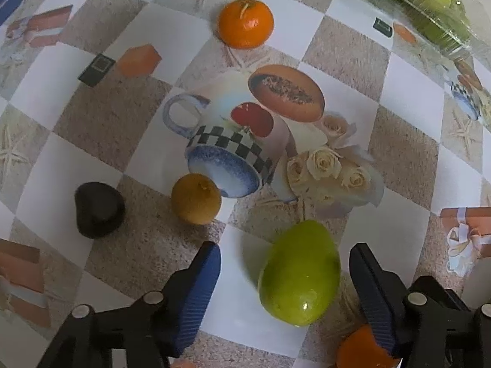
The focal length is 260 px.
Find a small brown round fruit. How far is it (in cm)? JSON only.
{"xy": [195, 199], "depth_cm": 11.8}
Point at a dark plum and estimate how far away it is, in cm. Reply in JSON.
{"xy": [98, 208], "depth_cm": 10.4}
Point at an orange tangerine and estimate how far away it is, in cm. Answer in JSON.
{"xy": [245, 22], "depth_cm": 14.1}
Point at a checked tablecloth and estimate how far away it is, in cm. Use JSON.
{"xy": [381, 139], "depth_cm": 17.9}
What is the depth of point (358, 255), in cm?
10.5
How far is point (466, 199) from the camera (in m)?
0.19
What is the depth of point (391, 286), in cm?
8.2
